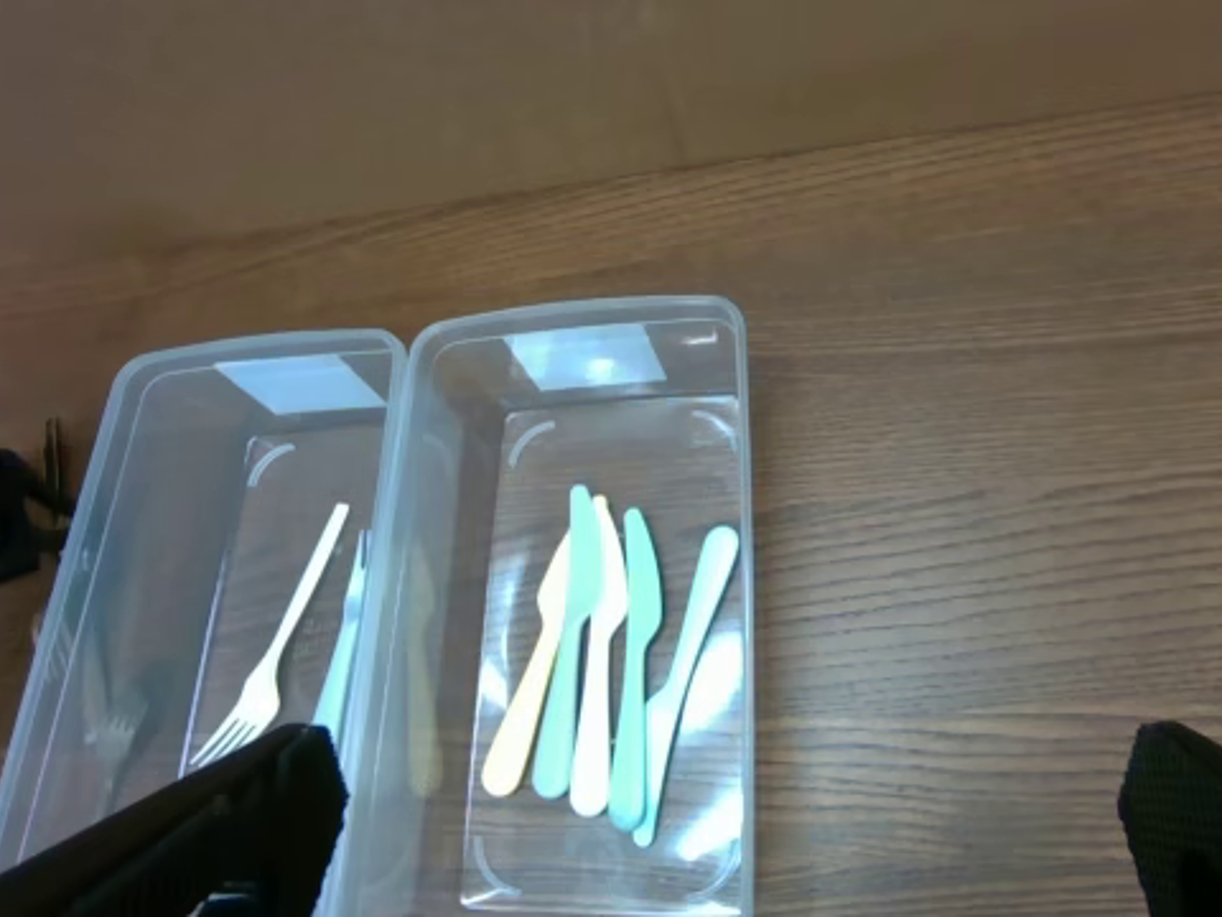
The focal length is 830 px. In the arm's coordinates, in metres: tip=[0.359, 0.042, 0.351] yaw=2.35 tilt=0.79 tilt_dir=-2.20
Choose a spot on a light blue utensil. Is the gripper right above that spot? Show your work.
Light blue utensil: at (719, 548)
Going straight down, the gripper lands at: (833, 760)
Offset right in the picture ≈ -0.062 m
Offset up in the picture ≈ 0.114 m
Picture right, in the arm's axes = (cos(yaw), sin(yaw)) = (cos(2.35), sin(2.35)) = (-0.703, 0.711)
Picture up, in the arm's axes = (-sin(yaw), cos(yaw)) = (-0.711, -0.703)
Move = offset right × picture right + offset up × picture up = -0.062 × (-0.703, 0.711) + 0.114 × (-0.711, -0.703) = (-0.037, -0.124) m
Target = tip + move = (0.359, 0.042) + (-0.037, -0.124) = (0.322, -0.082) m
Length of the move = √((-0.037)² + (-0.124)²) = 0.129 m
Lined up (within 0.02 m)? 0.129 ≥ 0.02, so no
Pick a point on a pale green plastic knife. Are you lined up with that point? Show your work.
Pale green plastic knife: at (556, 742)
Going straight down, the gripper lands at: (833, 760)
Offset right in the picture ≈ -0.151 m
Offset up in the picture ≈ 0.008 m
Picture right, in the arm's axes = (cos(yaw), sin(yaw)) = (cos(2.35), sin(2.35)) = (-0.703, 0.711)
Picture up, in the arm's axes = (-sin(yaw), cos(yaw)) = (-0.711, -0.703)
Move = offset right × picture right + offset up × picture up = -0.151 × (-0.703, 0.711) + 0.008 × (-0.711, -0.703) = (0.100, -0.113) m
Target = tip + move = (0.359, 0.042) + (0.100, -0.113) = (0.459, -0.071) m
Length of the move = √(0.100² + (-0.113)²) = 0.151 m
Lined up (within 0.02 m)? 0.151 ≥ 0.02, so no
